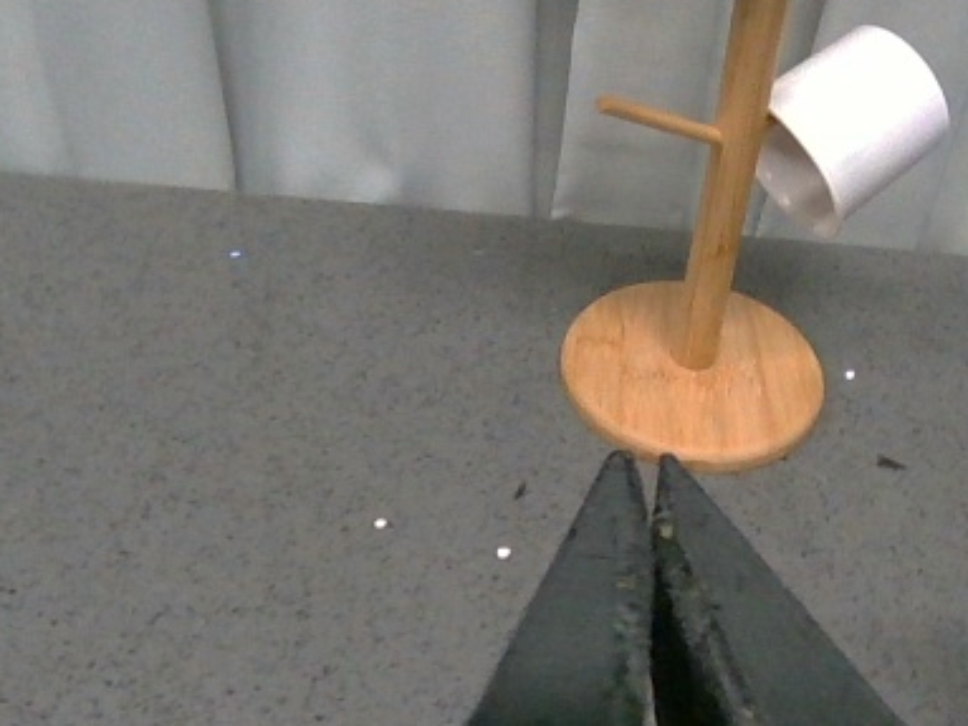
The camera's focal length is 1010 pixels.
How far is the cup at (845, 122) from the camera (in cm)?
45.5
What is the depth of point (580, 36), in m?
0.528
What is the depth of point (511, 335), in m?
0.526
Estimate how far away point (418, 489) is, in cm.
43.6
